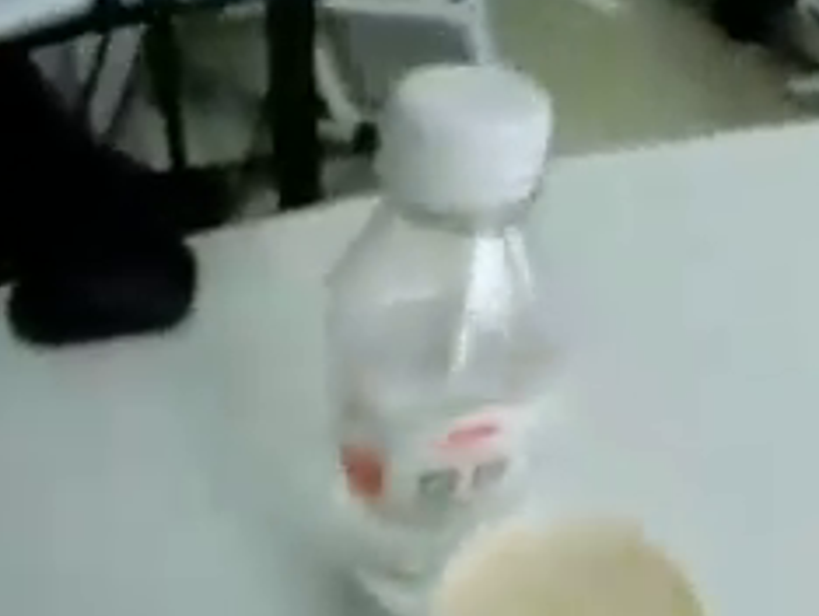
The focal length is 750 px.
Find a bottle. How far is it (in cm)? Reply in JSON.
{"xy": [442, 344], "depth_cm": 15.9}
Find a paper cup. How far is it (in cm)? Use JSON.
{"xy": [544, 589], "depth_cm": 17.1}
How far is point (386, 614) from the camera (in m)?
0.239
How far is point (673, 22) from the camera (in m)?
3.065
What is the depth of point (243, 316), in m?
0.348
